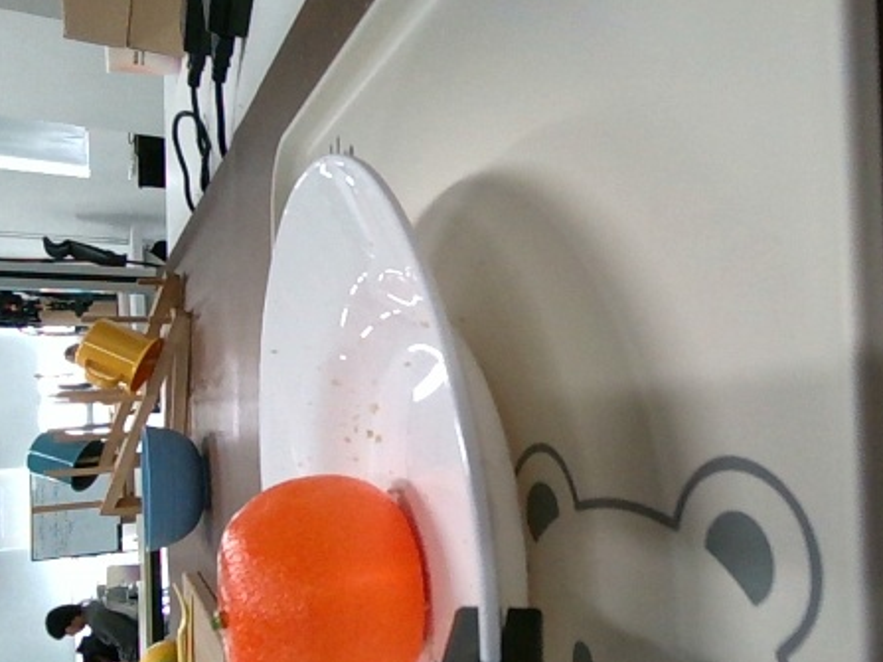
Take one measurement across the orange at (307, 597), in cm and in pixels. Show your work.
Real size ~ 5.7 cm
Opposite edges: (220, 597), (425, 597)
Size in pixels = 425 - 220 = 205 px
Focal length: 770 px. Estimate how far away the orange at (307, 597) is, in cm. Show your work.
Distance = focal length * real size / size in pixels = 770 * 5.7 / 205 = 21.4 cm
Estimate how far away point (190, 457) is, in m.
0.80
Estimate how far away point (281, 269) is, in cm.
26.5
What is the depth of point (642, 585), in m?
0.15
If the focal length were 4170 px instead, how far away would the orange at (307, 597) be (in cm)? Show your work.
Distance = focal length * real size / size in pixels = 4170 * 5.7 / 205 = 115.9 cm
